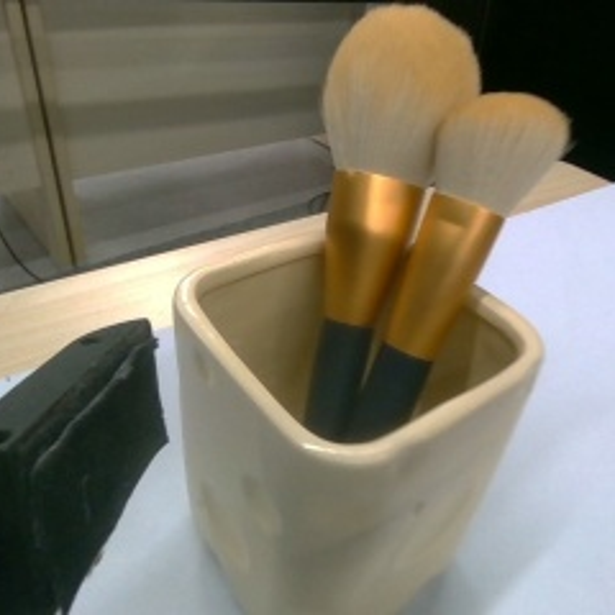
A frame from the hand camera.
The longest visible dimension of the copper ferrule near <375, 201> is 45 mm.
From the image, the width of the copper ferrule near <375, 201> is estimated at 23 mm.
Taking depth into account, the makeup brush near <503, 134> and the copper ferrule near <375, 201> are 40 mm apart.
